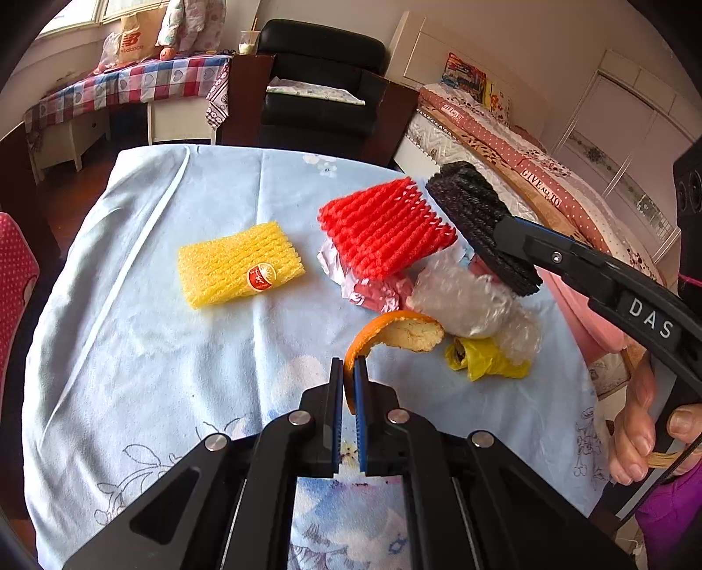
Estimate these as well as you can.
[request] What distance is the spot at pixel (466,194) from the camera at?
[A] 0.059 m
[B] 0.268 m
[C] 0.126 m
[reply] [C] 0.126 m
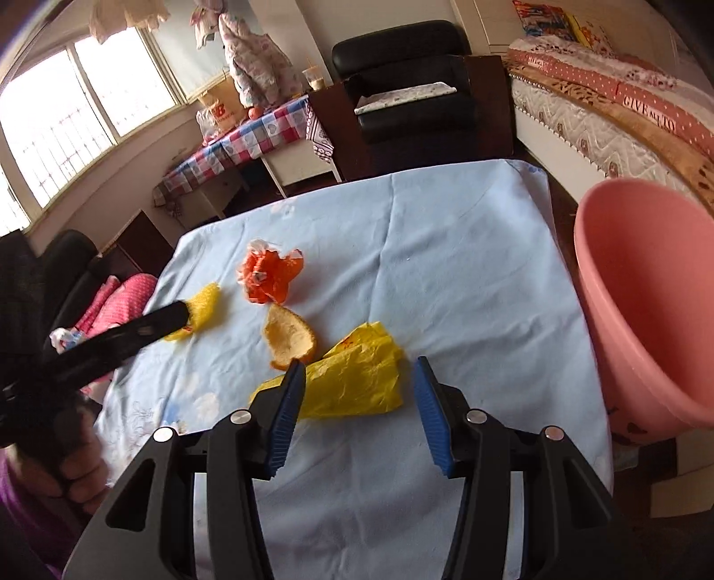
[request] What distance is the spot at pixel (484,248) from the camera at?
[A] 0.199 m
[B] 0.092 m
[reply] [A] 0.199 m
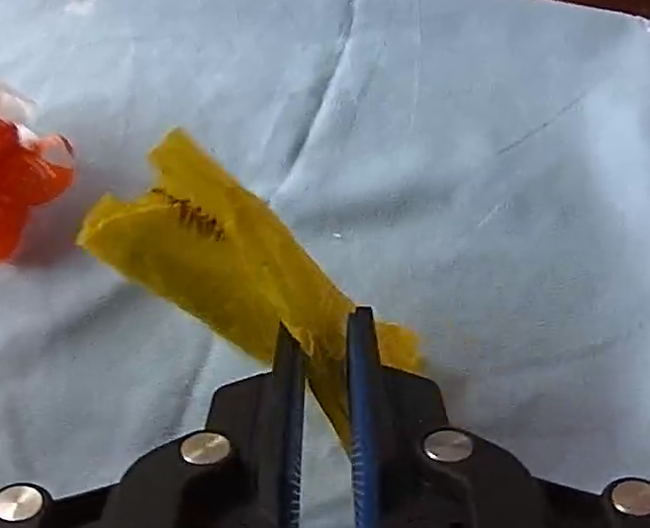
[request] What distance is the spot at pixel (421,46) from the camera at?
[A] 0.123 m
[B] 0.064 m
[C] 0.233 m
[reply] [C] 0.233 m
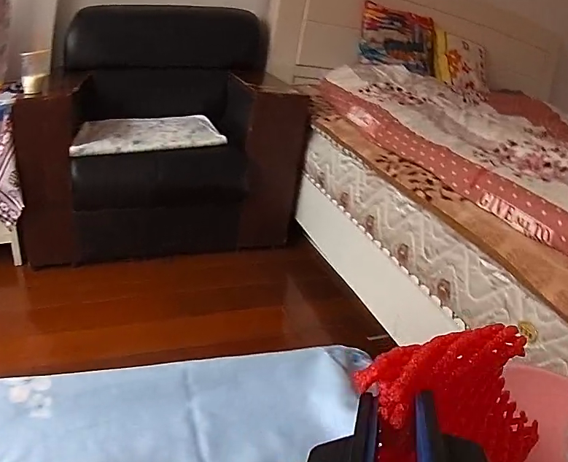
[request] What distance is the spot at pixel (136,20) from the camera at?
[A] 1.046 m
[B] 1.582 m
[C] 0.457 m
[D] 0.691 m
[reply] [B] 1.582 m
